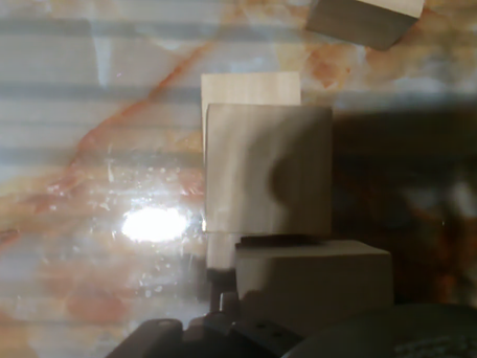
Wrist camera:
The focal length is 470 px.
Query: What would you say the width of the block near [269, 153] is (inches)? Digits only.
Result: 2.3
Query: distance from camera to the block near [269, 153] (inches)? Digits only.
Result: 8.6
